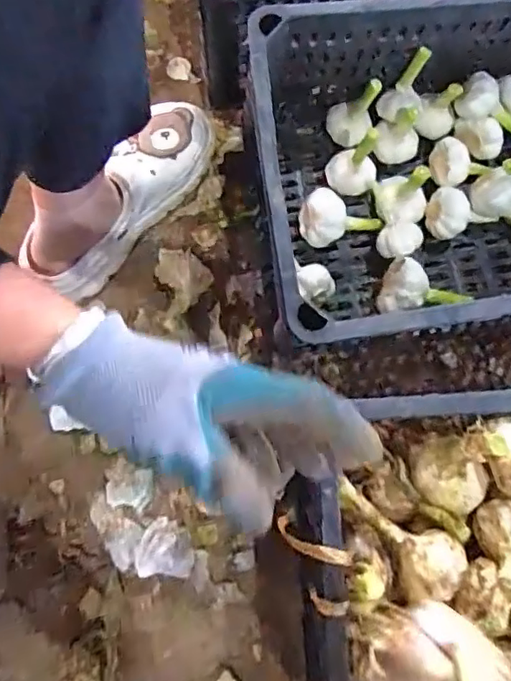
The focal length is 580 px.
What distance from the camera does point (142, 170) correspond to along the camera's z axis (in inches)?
24.36

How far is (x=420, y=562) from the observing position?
1.475 feet

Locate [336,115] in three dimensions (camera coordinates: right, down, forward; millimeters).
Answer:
(97, -268, 629)

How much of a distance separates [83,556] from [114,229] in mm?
326

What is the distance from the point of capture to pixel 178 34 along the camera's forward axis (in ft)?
2.332

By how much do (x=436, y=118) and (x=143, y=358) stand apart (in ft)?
1.615

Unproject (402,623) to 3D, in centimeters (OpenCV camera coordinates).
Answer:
(7.5, 13.0, 33.8)

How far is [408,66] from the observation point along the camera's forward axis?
566 millimetres

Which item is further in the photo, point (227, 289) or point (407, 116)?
point (227, 289)

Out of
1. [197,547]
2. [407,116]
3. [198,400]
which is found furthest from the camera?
[197,547]

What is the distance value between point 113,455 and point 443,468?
357 mm

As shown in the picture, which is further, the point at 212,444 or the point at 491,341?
the point at 491,341

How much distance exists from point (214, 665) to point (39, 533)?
213 millimetres

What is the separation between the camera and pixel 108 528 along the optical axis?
669 millimetres

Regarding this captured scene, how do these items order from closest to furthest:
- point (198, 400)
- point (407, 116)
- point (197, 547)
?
point (198, 400) < point (407, 116) < point (197, 547)

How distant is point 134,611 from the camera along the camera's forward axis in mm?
671

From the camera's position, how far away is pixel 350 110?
0.614 metres

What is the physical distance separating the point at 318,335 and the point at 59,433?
1.150ft

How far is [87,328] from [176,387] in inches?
2.18

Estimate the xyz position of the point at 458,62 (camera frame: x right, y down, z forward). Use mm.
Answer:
(227, -310, 570)

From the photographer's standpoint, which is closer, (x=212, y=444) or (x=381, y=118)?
(x=212, y=444)

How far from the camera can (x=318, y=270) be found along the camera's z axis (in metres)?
0.610

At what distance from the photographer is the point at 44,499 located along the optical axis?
26.62 inches
